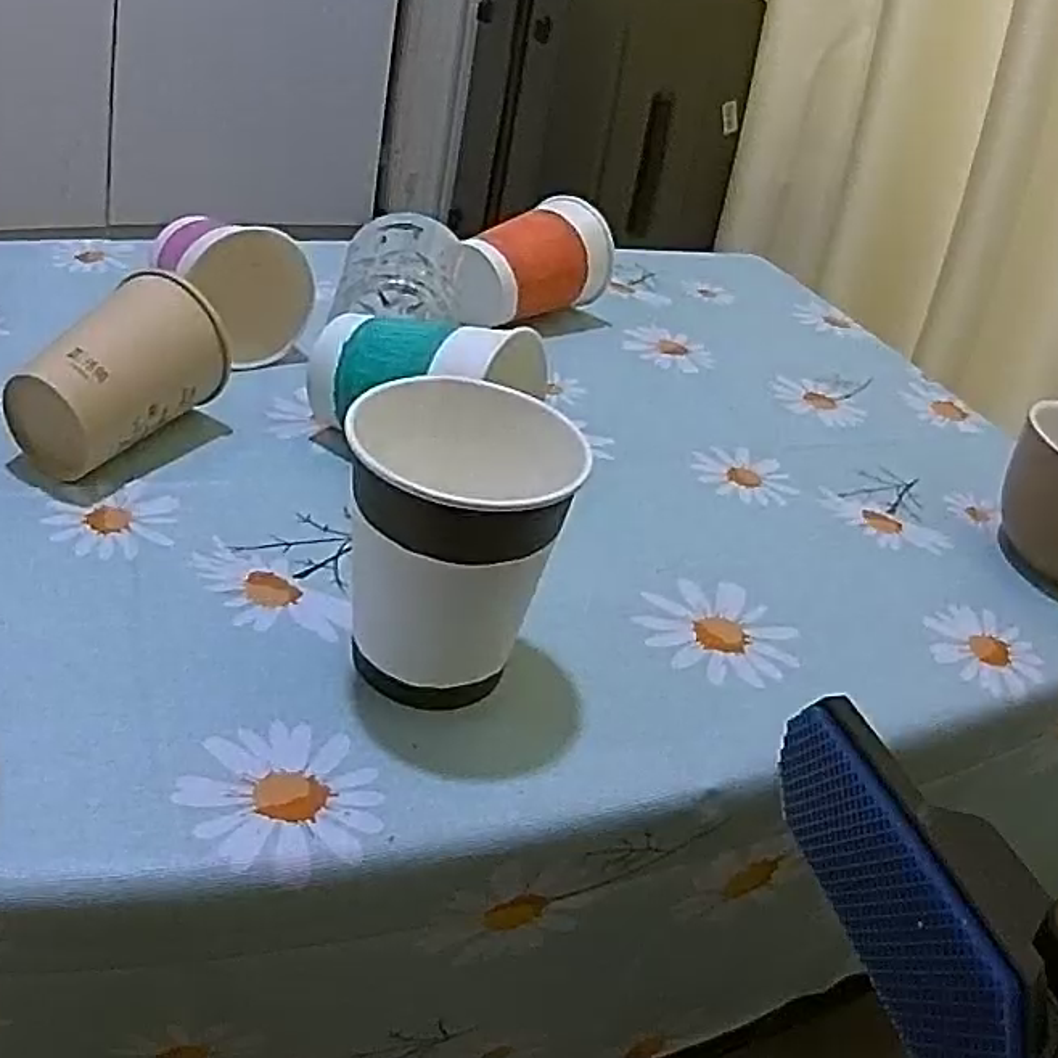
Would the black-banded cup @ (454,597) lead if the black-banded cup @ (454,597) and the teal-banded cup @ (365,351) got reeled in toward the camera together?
yes
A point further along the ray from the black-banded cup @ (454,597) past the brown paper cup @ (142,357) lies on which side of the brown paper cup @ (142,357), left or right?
left
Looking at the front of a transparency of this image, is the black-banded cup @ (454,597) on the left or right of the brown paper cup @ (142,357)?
right
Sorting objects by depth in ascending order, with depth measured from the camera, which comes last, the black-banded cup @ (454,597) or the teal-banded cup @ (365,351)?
the teal-banded cup
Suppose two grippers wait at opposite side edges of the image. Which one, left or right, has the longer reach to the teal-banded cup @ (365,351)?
right
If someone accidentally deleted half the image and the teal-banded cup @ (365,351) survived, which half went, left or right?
right
